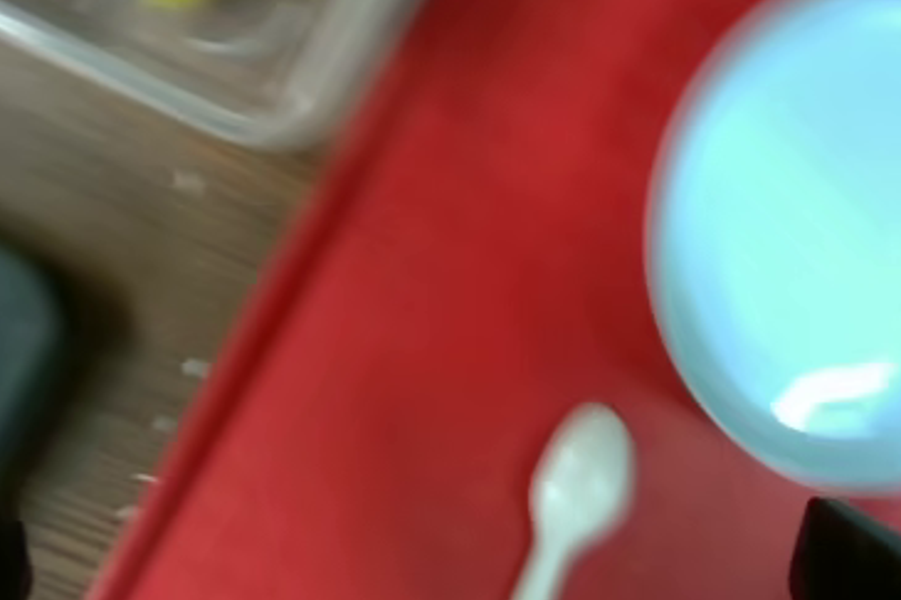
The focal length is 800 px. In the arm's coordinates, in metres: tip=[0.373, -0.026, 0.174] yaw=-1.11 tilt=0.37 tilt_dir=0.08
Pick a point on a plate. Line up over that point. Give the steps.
Plate: pixel (894, 228)
Going straight down, the gripper lands at: (335, 295)
Error right in the picture: about 0.210 m
Error up in the picture: about 0.022 m
Picture right, in the arm's axes = (cos(yaw), sin(yaw)) = (cos(-1.11), sin(-1.11)) = (0.445, -0.896)
Picture up, in the arm's axes = (-sin(yaw), cos(yaw)) = (0.896, 0.445)
Move = error right * picture right + error up * picture up = 0.210 * (0.445, -0.896) + 0.022 * (0.896, 0.445) = (0.113, -0.178) m
Target = tip + move = (0.373, -0.026) + (0.113, -0.178) = (0.486, -0.204) m
Length of the move = sqrt(0.113^2 + (-0.178)^2) = 0.211 m
Lined up before moving (within 0.02 m)? 0.211 >= 0.02, so no
